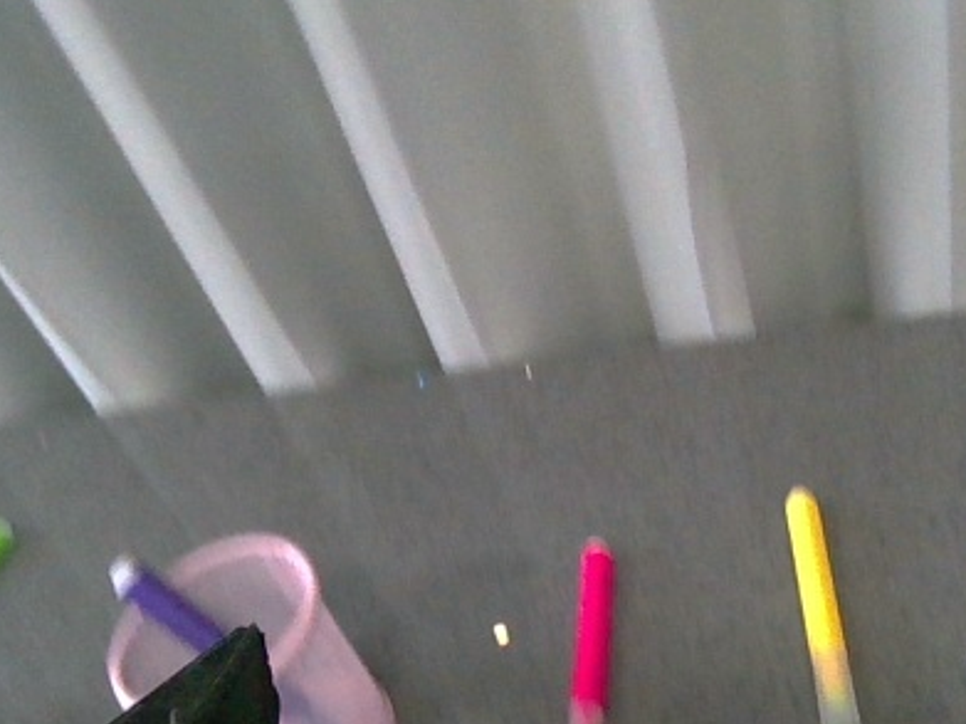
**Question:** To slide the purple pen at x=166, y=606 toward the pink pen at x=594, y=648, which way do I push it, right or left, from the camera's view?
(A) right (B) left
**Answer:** A

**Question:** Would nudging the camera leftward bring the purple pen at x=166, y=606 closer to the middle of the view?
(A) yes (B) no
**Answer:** A

